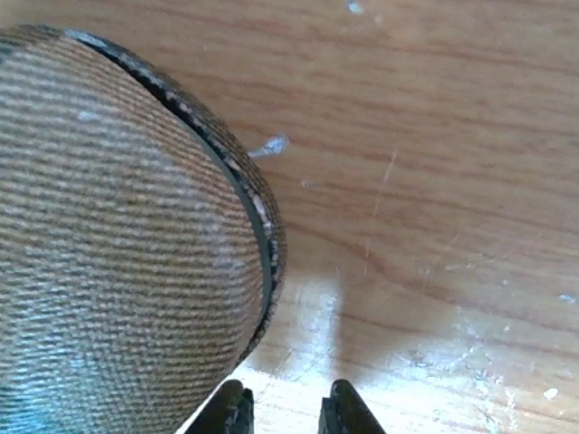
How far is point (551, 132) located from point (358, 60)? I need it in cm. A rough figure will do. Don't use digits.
Three centimetres
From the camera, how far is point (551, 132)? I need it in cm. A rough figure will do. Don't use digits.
Eight centimetres
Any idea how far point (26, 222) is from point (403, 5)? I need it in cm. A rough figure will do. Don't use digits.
Six centimetres
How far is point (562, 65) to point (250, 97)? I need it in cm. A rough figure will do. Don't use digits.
Five centimetres
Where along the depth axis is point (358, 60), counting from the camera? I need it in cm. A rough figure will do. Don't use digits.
Eight centimetres
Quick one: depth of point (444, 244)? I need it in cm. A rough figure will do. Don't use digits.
Nine centimetres
